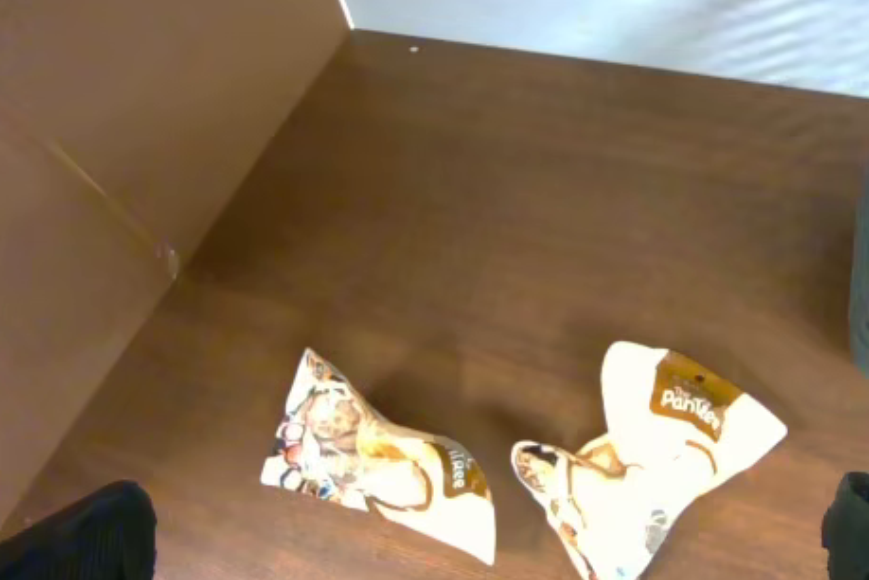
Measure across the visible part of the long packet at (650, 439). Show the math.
Actual size ~ 17.6 cm
Opposite edges: (562, 541), (710, 371)
Apparent size = sqrt((710 - 562)**2 + (541 - 371)**2) = 225 px
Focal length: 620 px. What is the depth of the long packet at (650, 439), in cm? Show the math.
Depth = focal length * actual size / apparent size = 620 * 17.6 / 225 = 48.5 cm
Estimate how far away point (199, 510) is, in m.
0.53
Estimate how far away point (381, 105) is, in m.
0.77
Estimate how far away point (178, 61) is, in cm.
61.2
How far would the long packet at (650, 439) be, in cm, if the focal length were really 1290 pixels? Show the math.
Depth = focal length * actual size / apparent size = 1290 * 17.6 / 225 = 100.9 cm
